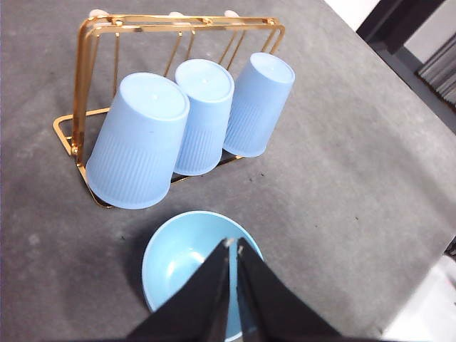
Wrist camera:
After a 7 cm push forward along its pointing axis, is the end effector still shy of the bowl at <178, 260>? Yes or no?
Answer:
yes
Up or down, and how much, to bring the fingers in line with the bowl at <178, 260> in the wrist camera picture in centimetres?
Answer:
13 down
How far is the bowl at <178, 260> laterally from where the fingertips are in centimetres?
Answer:
6 to the left
